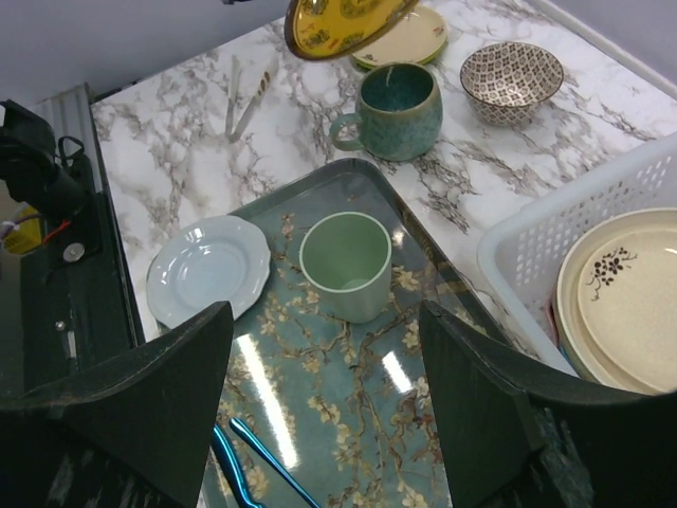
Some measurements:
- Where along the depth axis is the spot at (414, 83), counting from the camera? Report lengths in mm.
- 512 millimeters.
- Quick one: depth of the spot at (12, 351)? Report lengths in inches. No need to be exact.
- 19 inches.
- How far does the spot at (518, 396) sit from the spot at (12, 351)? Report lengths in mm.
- 600 millimeters.
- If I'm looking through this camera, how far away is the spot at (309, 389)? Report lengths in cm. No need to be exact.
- 40 centimeters.
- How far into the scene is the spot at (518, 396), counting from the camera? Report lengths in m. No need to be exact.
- 0.07 meters.
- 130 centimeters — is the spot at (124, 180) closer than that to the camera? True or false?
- True.
